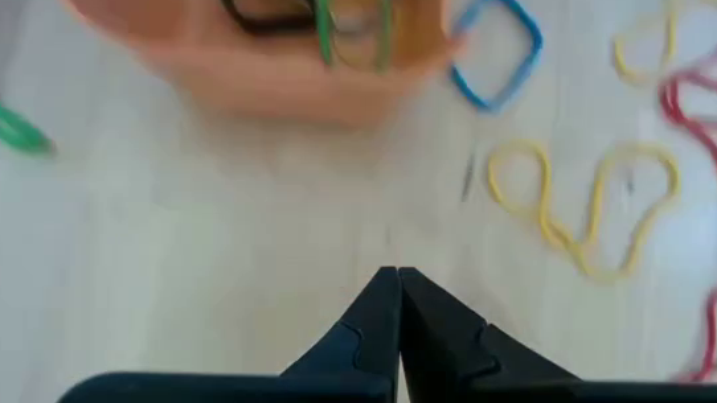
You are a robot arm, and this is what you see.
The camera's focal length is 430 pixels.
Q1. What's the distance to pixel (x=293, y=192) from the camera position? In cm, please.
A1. 21.3

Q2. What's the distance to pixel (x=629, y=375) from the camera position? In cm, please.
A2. 21.4

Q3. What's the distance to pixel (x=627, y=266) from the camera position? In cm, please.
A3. 22.3

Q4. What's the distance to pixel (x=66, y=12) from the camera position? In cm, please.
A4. 21.6

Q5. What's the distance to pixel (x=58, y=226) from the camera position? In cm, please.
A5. 19.9

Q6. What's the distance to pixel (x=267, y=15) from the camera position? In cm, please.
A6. 21.9

